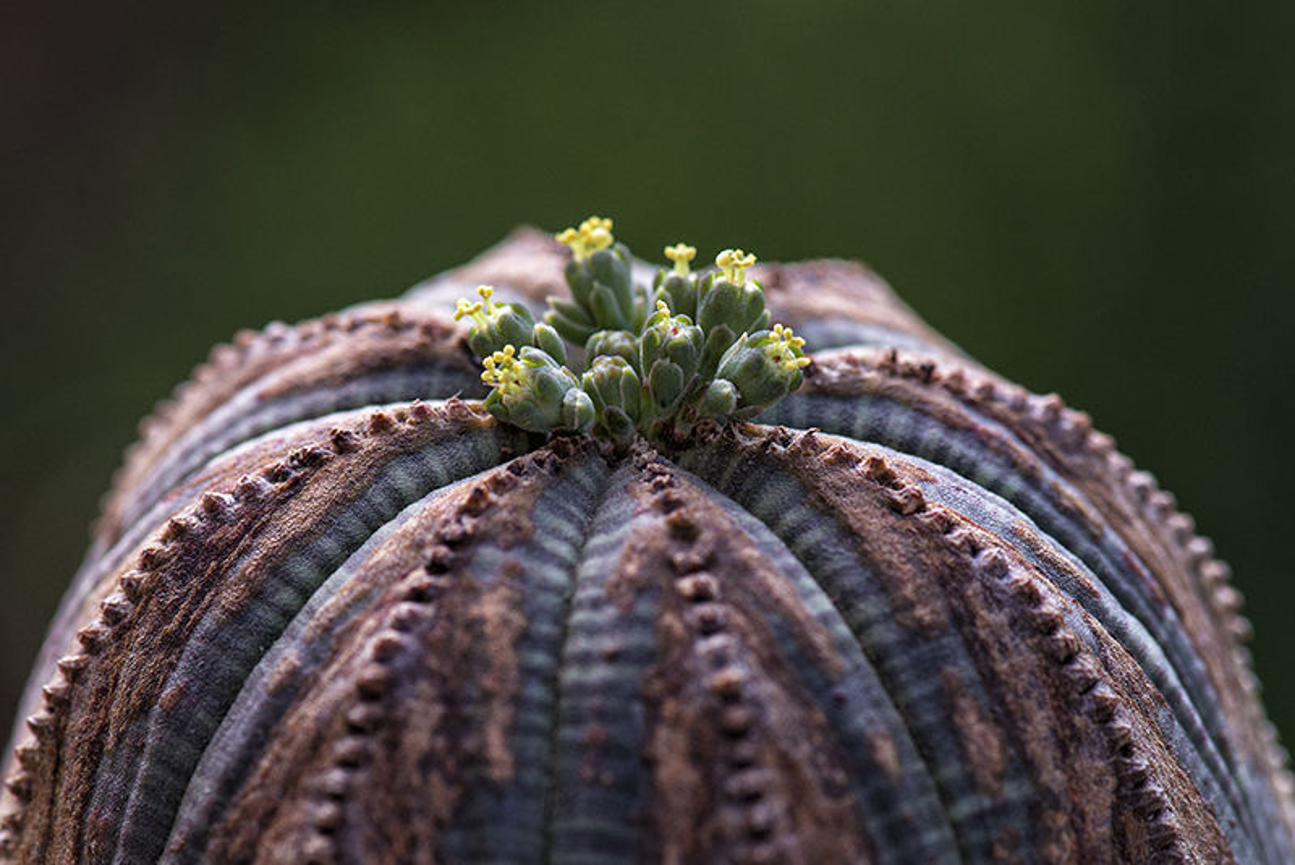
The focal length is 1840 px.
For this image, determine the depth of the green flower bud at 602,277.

Roughly 10.7 cm.

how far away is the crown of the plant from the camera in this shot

Roughly 10.2 cm.

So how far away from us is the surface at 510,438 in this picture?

Roughly 10.1 cm.

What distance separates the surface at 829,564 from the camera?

Roughly 9.4 cm.

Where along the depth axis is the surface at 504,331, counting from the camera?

Roughly 10.3 cm.

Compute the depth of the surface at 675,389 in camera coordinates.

Roughly 9.9 cm.

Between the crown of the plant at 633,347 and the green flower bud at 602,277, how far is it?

Roughly 0.7 cm.

